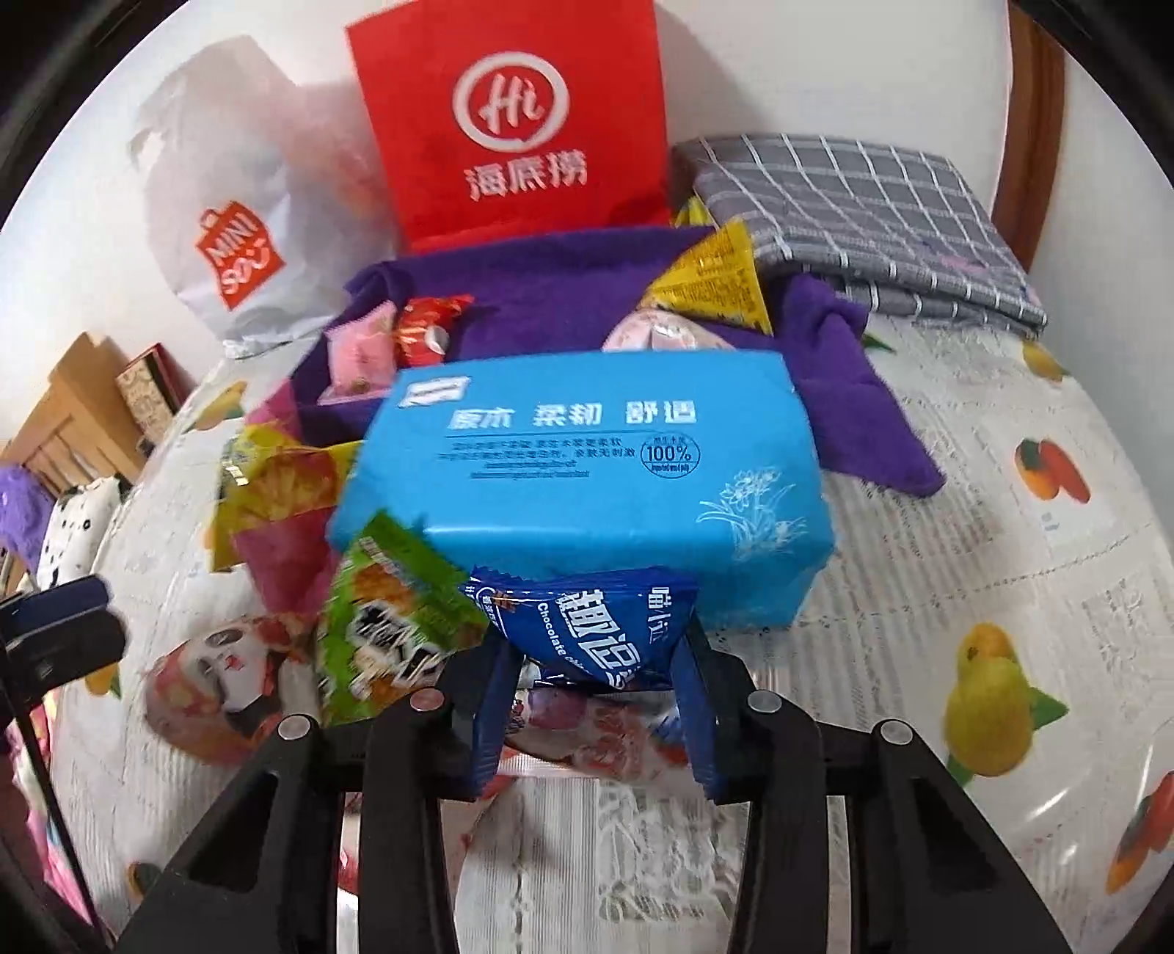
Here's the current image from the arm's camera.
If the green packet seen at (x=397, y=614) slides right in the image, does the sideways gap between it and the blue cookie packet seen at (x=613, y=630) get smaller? yes
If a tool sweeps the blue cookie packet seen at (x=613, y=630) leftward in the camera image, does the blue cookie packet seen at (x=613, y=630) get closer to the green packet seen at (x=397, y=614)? yes
